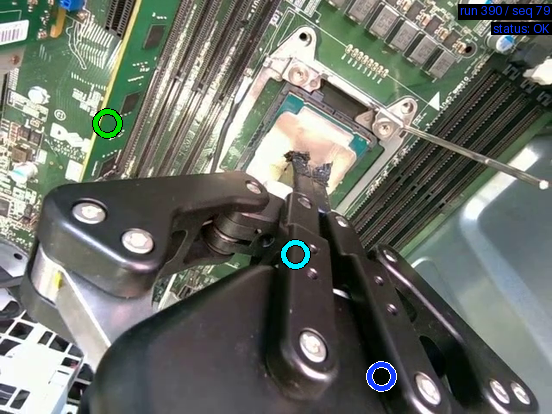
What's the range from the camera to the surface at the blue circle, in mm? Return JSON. {"answer_mm": 70}
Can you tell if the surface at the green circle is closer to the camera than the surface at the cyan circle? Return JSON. {"answer": false}
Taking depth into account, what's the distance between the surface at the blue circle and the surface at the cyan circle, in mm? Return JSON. {"answer_mm": 32}
